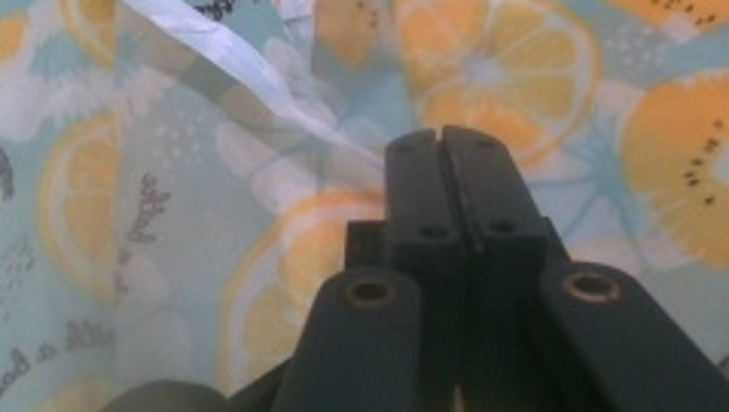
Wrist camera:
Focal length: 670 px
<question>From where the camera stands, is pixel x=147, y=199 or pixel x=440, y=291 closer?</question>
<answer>Pixel x=440, y=291.</answer>
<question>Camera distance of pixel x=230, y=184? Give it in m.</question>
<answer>0.123 meters.</answer>
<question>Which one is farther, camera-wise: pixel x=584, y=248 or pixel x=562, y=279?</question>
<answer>Pixel x=584, y=248.</answer>
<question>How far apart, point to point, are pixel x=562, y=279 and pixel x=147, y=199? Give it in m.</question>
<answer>0.084 meters.</answer>
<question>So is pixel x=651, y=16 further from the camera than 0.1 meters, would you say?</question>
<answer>Yes.</answer>
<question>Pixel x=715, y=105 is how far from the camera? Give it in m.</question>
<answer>0.138 meters.</answer>
